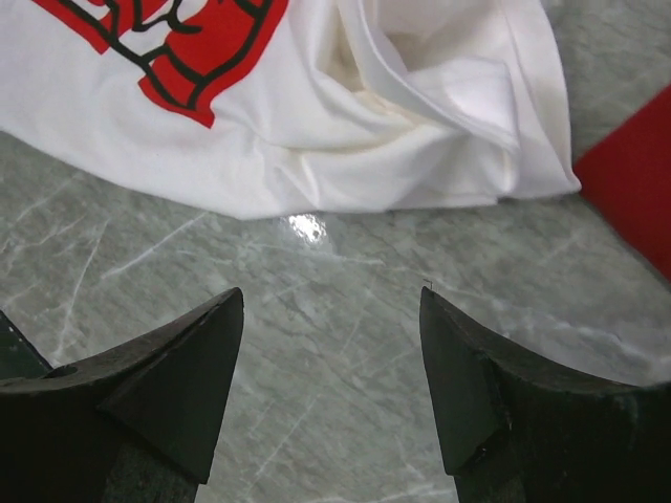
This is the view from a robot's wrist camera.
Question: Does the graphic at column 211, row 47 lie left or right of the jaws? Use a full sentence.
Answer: Relative to the end effector, the graphic at column 211, row 47 falls on the left.

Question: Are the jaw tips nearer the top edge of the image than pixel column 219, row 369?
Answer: Yes.

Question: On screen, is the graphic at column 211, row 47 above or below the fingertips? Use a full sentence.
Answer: The graphic at column 211, row 47 appears above the fingertips in the picture.

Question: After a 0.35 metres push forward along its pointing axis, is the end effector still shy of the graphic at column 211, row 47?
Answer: no

